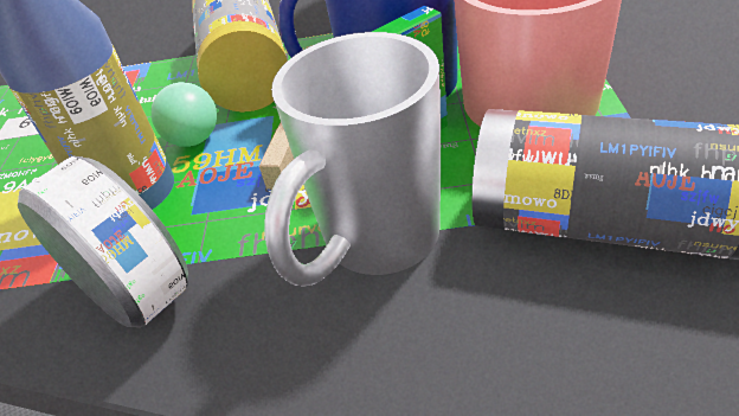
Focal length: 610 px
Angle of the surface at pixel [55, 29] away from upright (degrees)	26
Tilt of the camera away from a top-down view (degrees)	47
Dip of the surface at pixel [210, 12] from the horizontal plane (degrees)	24
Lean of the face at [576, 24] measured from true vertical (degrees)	1
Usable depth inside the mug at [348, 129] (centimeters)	9.5
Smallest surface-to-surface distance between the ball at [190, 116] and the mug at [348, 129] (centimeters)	11.3
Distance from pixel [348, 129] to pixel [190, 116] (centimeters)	18.5
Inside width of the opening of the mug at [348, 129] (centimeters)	6.6
